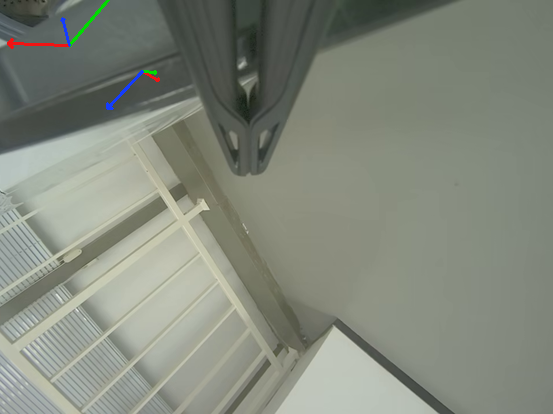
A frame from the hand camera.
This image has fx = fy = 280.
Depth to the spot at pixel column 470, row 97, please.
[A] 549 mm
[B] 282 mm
A
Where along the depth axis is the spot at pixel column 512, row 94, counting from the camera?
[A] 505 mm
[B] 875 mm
A
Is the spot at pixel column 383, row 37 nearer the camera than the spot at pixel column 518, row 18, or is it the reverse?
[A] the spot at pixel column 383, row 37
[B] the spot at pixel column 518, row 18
B
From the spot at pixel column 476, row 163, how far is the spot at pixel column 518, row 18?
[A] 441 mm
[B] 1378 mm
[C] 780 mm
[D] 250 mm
D
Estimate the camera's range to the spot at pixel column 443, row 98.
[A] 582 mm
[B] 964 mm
A
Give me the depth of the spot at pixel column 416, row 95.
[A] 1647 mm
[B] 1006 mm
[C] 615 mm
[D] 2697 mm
C
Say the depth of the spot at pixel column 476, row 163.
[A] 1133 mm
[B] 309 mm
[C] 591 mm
C
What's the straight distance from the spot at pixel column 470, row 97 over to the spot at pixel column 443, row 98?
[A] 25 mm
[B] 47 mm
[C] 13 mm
B
